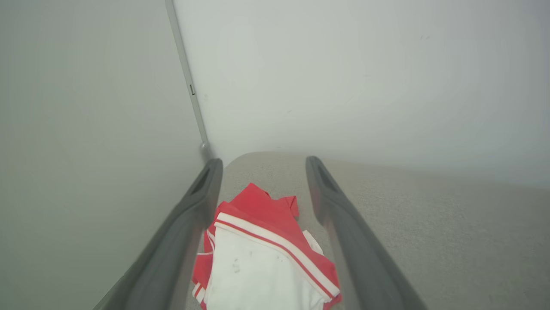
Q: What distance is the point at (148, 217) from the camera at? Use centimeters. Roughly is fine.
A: 65 cm
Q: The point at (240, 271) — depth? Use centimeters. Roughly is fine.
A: 23 cm
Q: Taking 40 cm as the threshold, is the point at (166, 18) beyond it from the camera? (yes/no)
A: yes
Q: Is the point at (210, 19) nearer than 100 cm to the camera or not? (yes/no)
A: yes
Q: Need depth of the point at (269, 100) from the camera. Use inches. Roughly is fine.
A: 26 in
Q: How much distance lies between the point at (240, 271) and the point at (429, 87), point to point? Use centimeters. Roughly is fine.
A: 57 cm
